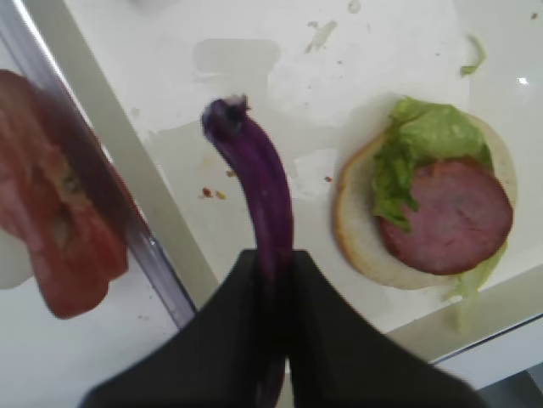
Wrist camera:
Input: how far away is the surface at 473,260 from the camera in this shot
[A] 203mm
[B] 322mm
[C] 512mm
Output: A
Input: the depth at the surface at 109,169?
[A] 127mm
[B] 90mm
[C] 180mm
[D] 64mm
Output: C
Input: Looking at this photo, what's the depth of the surface at 383,318?
[A] 240mm
[B] 489mm
[C] 118mm
[D] 993mm
Output: A
Input: Report the depth difference of the surface at 502,213 with respect to the surface at 73,229.
[A] 15mm
[B] 32mm
Output: B
